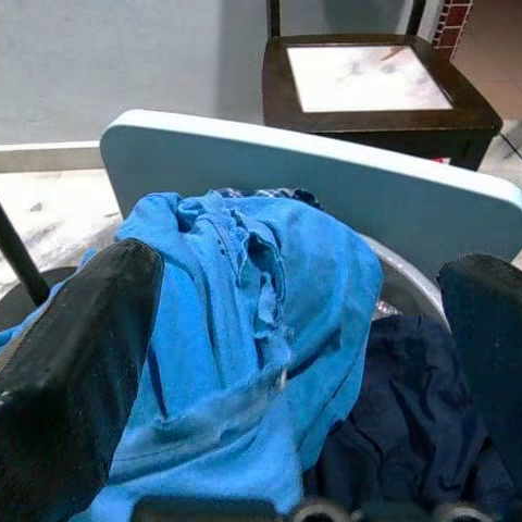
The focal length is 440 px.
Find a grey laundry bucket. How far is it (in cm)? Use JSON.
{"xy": [409, 290], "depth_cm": 34.5}
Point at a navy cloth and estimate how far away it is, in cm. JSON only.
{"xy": [409, 443], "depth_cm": 25.7}
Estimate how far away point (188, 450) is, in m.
0.18
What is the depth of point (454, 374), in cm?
26.8
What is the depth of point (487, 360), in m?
0.09
